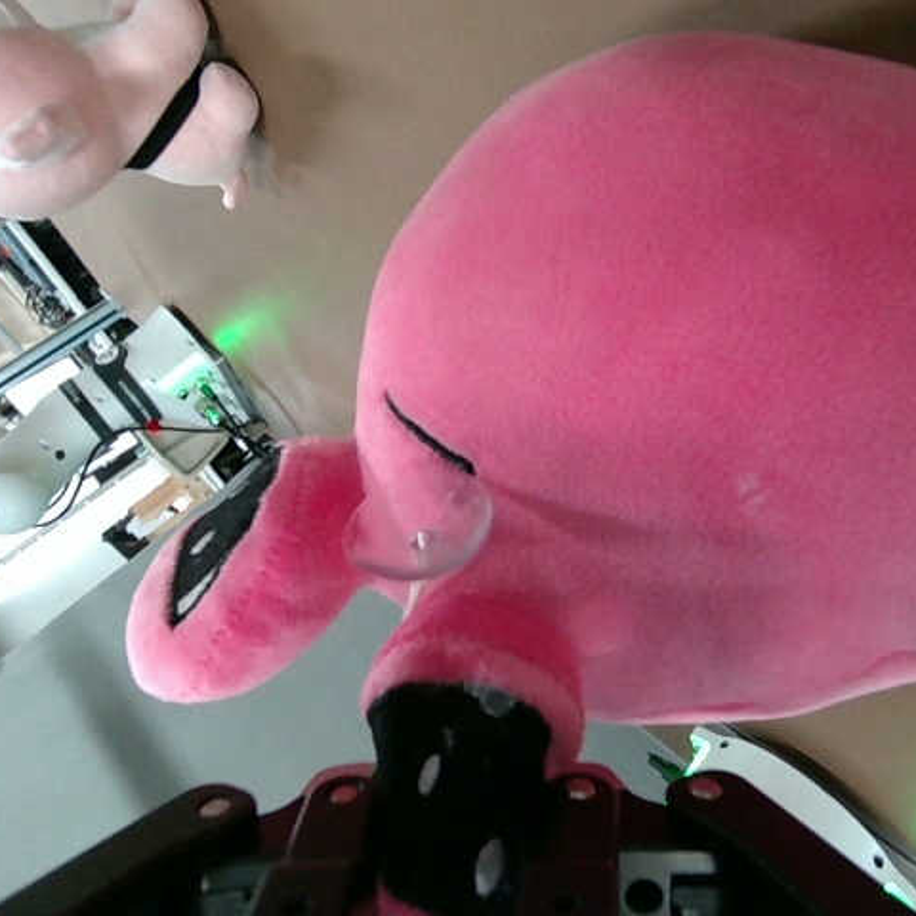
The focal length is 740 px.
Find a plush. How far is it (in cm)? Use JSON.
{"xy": [741, 380], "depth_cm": 10.8}
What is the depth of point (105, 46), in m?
0.405
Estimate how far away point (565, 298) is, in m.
0.115
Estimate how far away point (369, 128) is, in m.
0.382
